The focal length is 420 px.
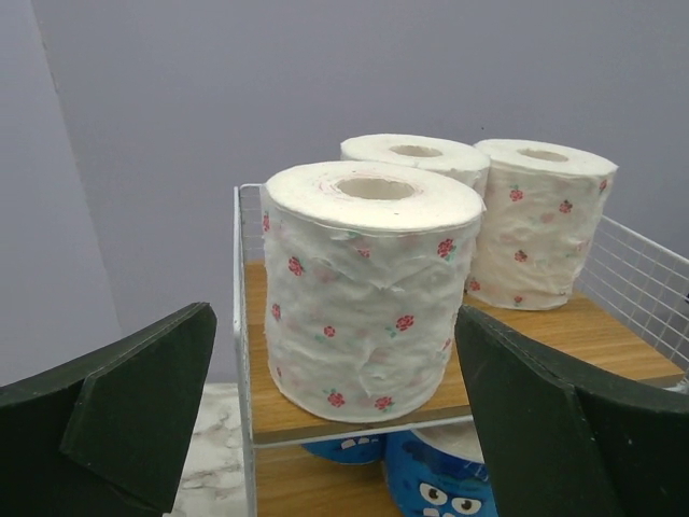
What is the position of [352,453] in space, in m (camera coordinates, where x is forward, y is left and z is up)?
(0.369, -0.005, -0.167)

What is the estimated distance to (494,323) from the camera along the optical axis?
119mm

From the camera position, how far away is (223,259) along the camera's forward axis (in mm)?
677

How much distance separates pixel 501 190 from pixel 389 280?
162 millimetres

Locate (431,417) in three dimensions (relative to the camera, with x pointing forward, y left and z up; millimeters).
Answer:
(242, -48, -89)

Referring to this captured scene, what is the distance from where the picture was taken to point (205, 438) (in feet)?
2.266

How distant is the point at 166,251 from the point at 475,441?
1.795 ft

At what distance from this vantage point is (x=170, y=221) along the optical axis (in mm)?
639

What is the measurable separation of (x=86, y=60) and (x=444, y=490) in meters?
0.621

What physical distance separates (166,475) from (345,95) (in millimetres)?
543

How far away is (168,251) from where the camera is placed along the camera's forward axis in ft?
2.178

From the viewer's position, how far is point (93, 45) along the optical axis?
0.519 meters

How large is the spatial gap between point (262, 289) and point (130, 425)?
250mm

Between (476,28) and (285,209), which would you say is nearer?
(285,209)

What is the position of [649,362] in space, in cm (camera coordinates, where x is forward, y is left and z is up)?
(29.1, -21.1, -6.9)

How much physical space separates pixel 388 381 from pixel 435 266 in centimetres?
6.7

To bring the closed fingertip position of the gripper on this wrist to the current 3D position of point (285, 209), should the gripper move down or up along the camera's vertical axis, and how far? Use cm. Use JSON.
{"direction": "up", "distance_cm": 4.2}

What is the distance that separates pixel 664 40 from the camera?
56.0 cm

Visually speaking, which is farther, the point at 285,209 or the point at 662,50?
the point at 662,50

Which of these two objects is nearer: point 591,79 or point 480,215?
point 480,215

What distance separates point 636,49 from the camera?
56.6cm

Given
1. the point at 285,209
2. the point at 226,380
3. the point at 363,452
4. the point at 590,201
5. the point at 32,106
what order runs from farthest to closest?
1. the point at 226,380
2. the point at 32,106
3. the point at 363,452
4. the point at 590,201
5. the point at 285,209

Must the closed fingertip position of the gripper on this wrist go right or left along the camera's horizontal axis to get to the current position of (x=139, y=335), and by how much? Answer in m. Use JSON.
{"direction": "left", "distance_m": 0.048}

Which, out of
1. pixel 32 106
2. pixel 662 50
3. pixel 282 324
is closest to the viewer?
pixel 282 324

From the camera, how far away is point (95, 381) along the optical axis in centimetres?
8.1

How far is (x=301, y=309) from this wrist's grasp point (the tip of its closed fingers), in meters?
0.048

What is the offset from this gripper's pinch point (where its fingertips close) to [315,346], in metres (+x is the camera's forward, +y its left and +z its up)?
(0.053, 0.009, -0.021)
